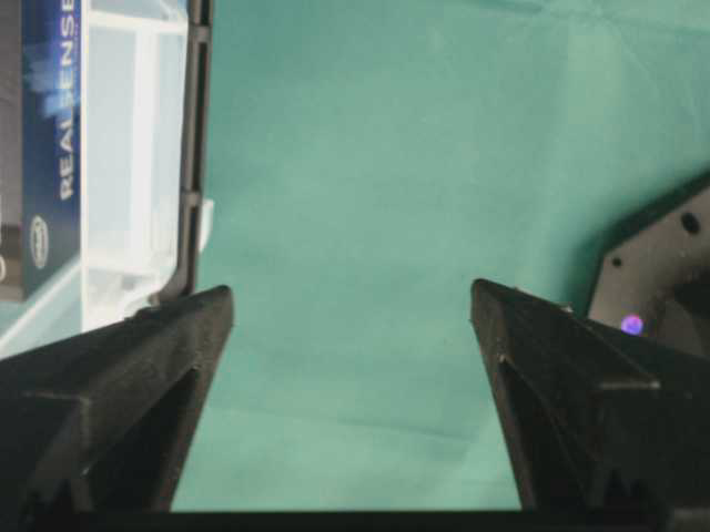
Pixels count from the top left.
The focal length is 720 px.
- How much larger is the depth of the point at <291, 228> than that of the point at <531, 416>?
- 26 centimeters
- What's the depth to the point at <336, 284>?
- 40 centimeters
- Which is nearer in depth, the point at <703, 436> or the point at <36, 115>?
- The point at <703, 436>
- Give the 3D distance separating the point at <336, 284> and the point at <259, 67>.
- 12 centimeters
